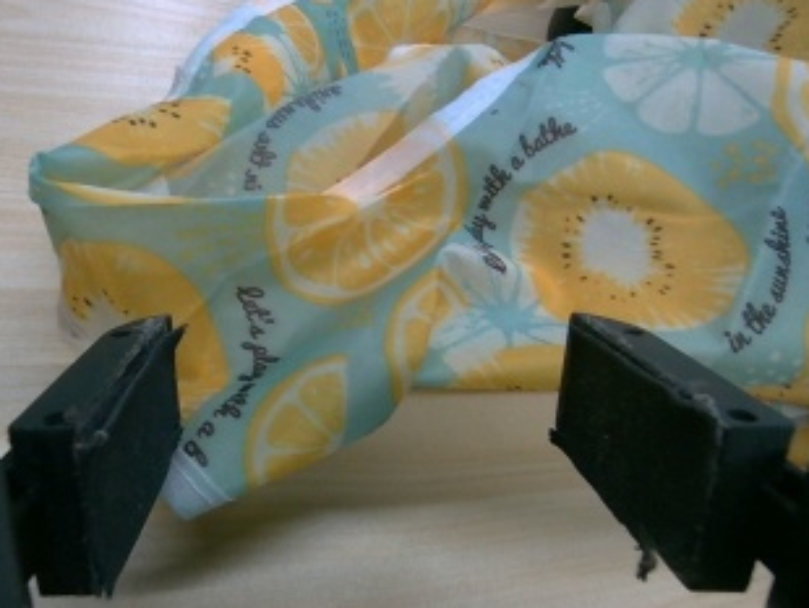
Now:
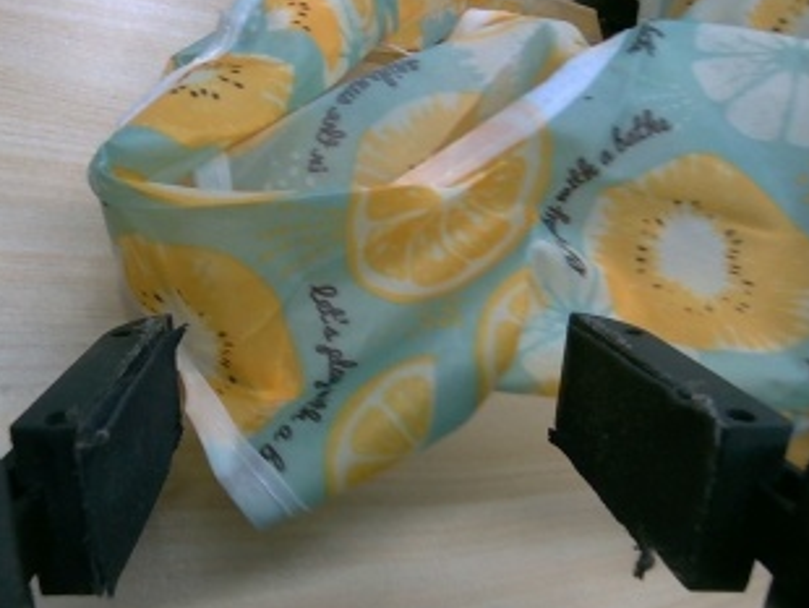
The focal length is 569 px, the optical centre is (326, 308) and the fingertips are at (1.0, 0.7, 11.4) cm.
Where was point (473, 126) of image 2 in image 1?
[393, 142]
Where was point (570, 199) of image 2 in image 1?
[492, 206]
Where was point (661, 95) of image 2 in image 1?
[568, 102]
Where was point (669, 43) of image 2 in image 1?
[579, 54]
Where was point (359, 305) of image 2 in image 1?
[285, 306]
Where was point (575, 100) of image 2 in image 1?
[481, 115]
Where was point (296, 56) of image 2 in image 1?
[234, 92]
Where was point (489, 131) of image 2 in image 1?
[405, 147]
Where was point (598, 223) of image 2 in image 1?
[523, 226]
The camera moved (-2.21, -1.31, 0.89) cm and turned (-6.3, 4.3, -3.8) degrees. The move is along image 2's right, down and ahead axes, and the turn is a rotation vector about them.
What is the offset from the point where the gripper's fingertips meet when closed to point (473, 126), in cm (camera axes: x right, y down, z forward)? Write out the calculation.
Match in image 1: (393, 142)
Lens distortion: small
Corrected for the turn = (393, 142) rotated by (6.3, -4.3, 3.8) degrees = (365, 77)
Disparity in x = 365 - 473 = -108 px
Pixels from centre = 365 - 326 = 39 px
Depth = (focal length * move right - pixels from centre * move ahead) / disparity = (569 * (-2.21) - 39 * 0.89) / (-108) = (-1257.49 - 34.71) / (-108) = -1292.2 / (-108) = 12.0 cm
Right of the camera = (x - centre x) * depth / focal length = (473 - 326) * 12.0 / 569 = 3.1 cm
Down from the camera = (y - centre y) * depth / focal length = (126 - 308) * 12.0 / 569 = -3.8 cm
Offset = (right, down, depth) - fingertips = (3.1, -3.8, 12.0) - (1.0, 0.7, 11.4) = (2.1, -4.5, 0.6) cm
Between the fingers? no
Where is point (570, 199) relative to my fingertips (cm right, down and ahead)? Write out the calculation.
Match in image 1: (492, 206)
Lens distortion: small
Corrected for the turn = (492, 206) rotated by (6.3, -4.3, 3.8) degrees = (459, 153)
Disparity in x = 459 - 570 = -111 px
Pixels from centre = 459 - 326 = 133 px
Depth = (focal length * move right - pixels from centre * move ahead) / disparity = (569 * (-2.21) - 133 * 0.89) / (-111) = (-1257.49 - 118.37) / (-111) = -1375.86 / (-111) = 12.4 cm
Right of the camera = (x - centre x) * depth / focal length = (570 - 326) * 12.4 / 569 = 5.3 cm
Down from the camera = (y - centre y) * depth / focal length = (199 - 308) * 12.4 / 569 = -2.4 cm
Offset = (right, down, depth) - fingertips = (5.3, -2.4, 12.4) - (1.0, 0.7, 11.4) = (4.3, -3.1, 1.0) cm
Between the fingers? no
